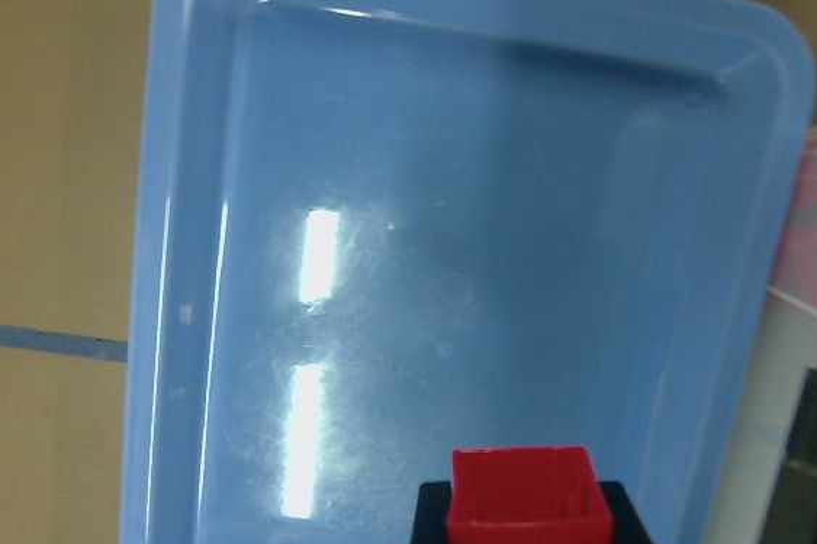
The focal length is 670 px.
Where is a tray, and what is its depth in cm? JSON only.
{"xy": [437, 221], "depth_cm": 29.5}
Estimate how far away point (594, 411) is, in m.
0.32
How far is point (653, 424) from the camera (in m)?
0.32
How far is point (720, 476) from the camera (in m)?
0.32
